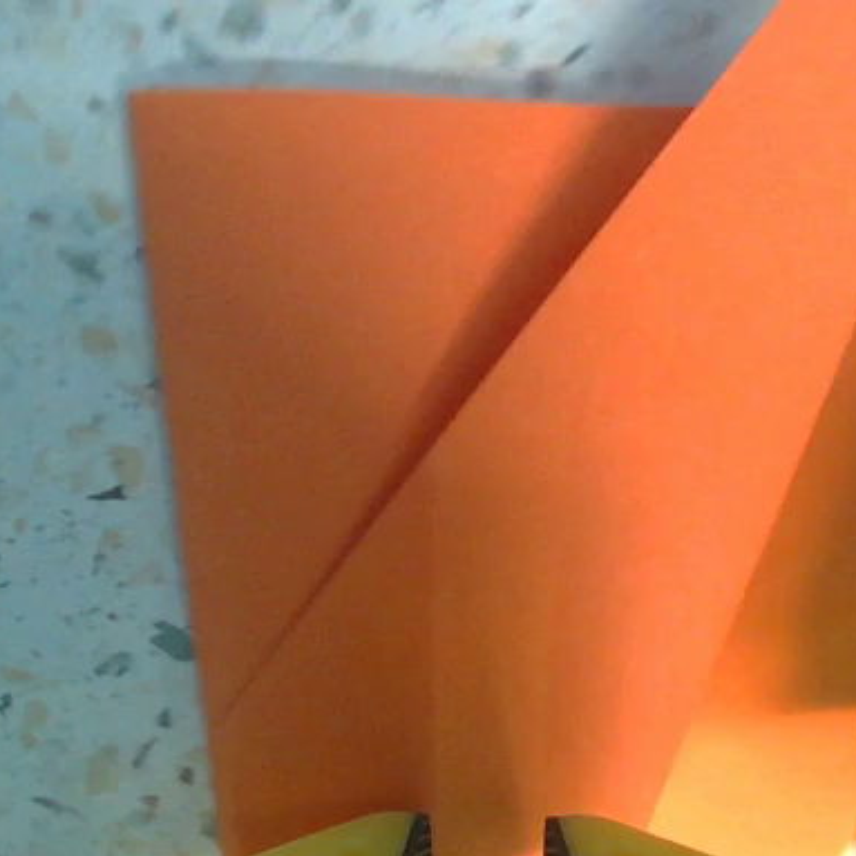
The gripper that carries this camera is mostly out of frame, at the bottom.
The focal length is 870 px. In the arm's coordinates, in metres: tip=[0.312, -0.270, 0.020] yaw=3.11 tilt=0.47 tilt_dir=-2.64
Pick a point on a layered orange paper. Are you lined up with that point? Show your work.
Layered orange paper: at (533, 381)
Going straight down, the gripper lands at: (464, 822)
Gap right in the picture ≈ 0.008 m
Gap up in the picture ≈ 0.049 m
Picture right, in the arm's axes = (cos(yaw), sin(yaw)) = (cos(3.11), sin(3.11)) = (-1.000, 0.032)
Picture up, in the arm's axes = (-sin(yaw), cos(yaw)) = (-0.032, -1.000)
Move = gap right * picture right + gap up * picture up = 0.008 * (-1.000, 0.032) + 0.049 * (-0.032, -1.000) = (-0.010, -0.049) m
Goal = tip + move = (0.312, -0.270) + (-0.010, -0.049) = (0.302, -0.319) m
Length of the move = sqrt((-0.010)^2 + (-0.049)^2) = 0.050 m
Lined up (within 0.02 m)? 0.050 >= 0.02, so no
